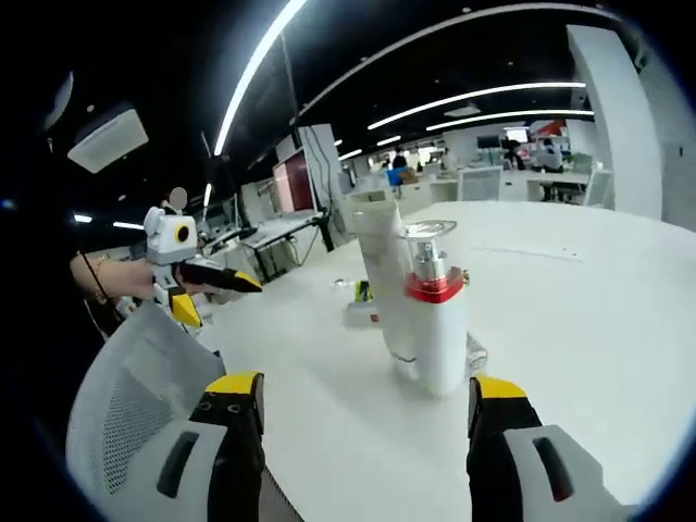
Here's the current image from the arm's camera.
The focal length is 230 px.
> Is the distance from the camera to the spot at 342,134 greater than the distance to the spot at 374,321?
Yes.
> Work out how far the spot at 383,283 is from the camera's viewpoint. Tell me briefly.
The camera is 19.6 cm from the spot at 383,283.
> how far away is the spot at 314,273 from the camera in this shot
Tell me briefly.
About 62.8 cm.
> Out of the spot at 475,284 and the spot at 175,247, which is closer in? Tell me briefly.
The spot at 175,247 is closer.
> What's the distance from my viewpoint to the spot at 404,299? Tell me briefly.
About 18.0 cm.
